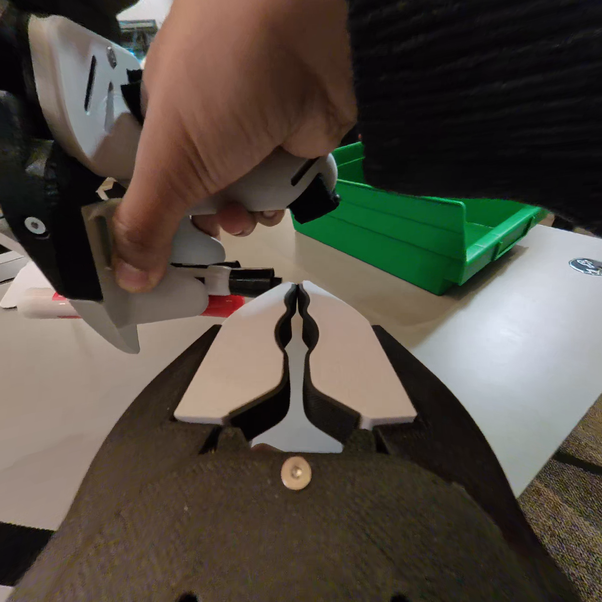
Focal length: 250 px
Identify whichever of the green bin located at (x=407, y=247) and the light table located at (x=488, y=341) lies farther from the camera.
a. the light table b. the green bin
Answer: b
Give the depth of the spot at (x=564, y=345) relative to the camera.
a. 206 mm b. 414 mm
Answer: a
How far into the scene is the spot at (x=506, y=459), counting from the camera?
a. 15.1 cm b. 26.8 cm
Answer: a
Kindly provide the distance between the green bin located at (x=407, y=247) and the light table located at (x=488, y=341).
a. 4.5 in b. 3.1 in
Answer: a
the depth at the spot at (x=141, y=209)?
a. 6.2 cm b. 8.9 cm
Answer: b
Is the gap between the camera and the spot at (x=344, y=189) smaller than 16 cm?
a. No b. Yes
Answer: a
